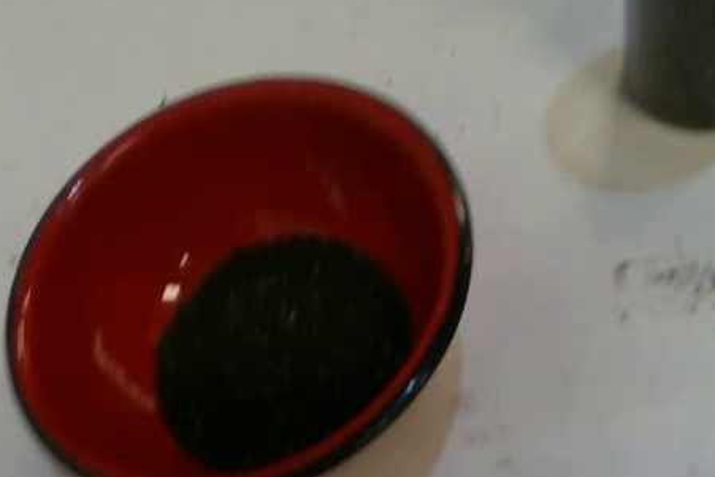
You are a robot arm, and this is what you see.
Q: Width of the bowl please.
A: 15.7 centimeters
